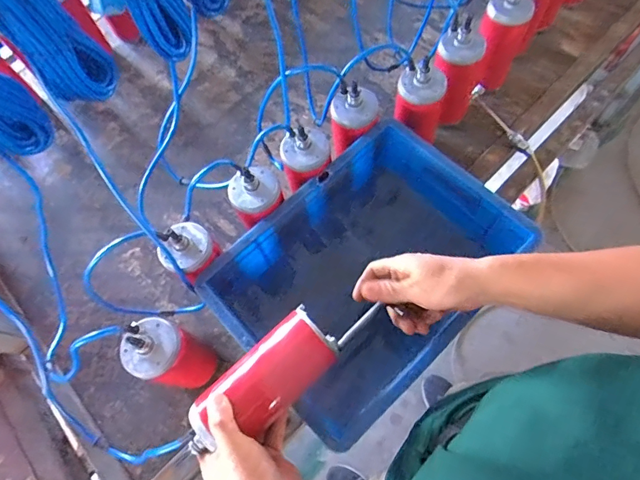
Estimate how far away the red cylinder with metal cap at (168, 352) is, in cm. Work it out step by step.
Edges: (119, 343), (218, 365)
Actual size ≈ 14.5 cm
Size in pixels = sqrt((218 - 119)^2 + (365 - 343)^2) = 101 px
Focal length ≈ 420 px
Depth = focal length * actual size / size in pixels = 420 * 14.5 / 101 = 60.3 cm
